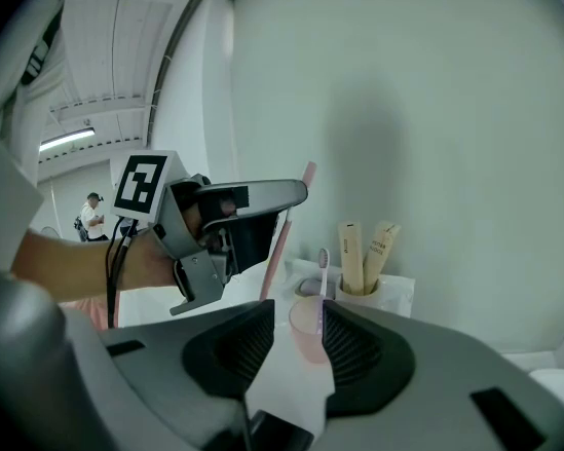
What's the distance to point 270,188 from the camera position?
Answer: about 138 millimeters
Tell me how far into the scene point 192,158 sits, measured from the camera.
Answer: about 779 millimeters
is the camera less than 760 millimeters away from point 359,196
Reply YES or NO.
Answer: YES
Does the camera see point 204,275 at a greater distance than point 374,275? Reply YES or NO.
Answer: NO
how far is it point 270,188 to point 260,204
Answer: about 18 millimeters
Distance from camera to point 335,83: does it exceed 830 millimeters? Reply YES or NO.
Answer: NO
